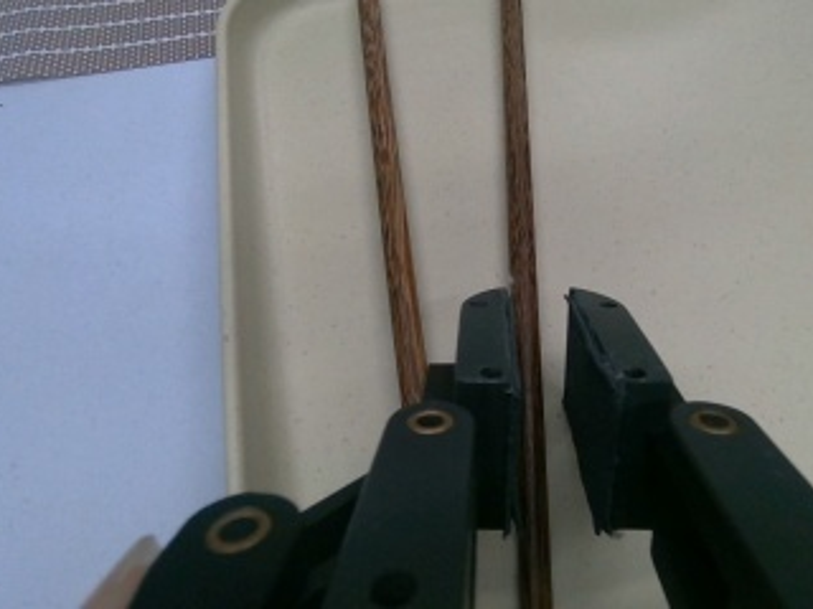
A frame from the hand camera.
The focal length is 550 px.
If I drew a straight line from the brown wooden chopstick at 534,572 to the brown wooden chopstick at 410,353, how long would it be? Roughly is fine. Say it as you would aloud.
Five centimetres.
